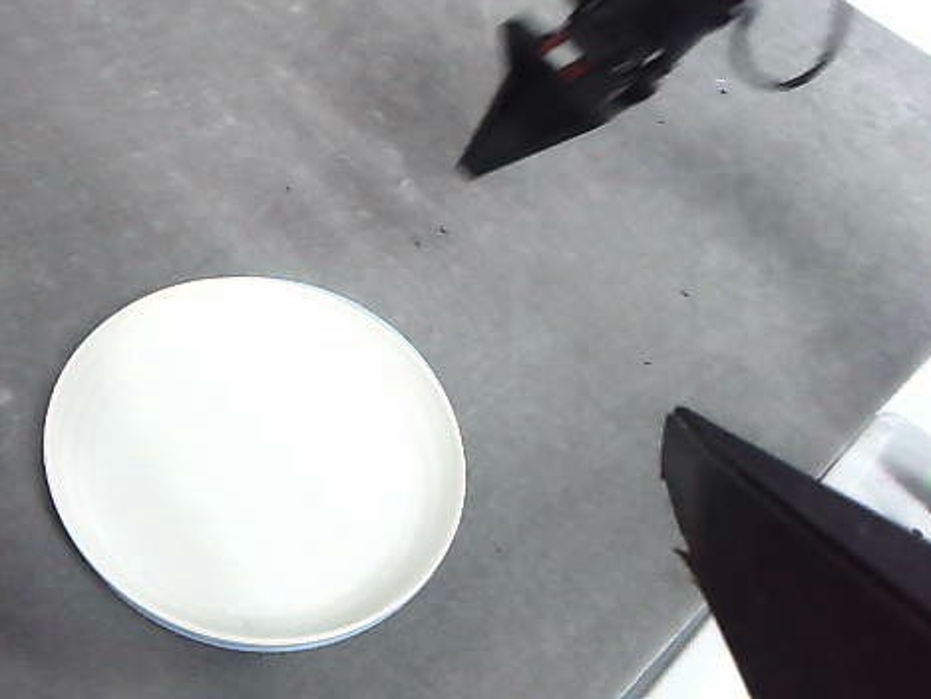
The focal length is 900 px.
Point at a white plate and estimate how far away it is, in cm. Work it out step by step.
Location: (253, 455)
Edge pixels: (46, 464), (462, 464)
Size in the image = 462 - 46 = 416 px
Physical size ≈ 20.7 cm
Depth = focal length × physical size / size in the image = 900 × 20.7 / 416 = 44.8 cm
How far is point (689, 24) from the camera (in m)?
0.429
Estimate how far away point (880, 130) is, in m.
0.783
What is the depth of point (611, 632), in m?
0.436
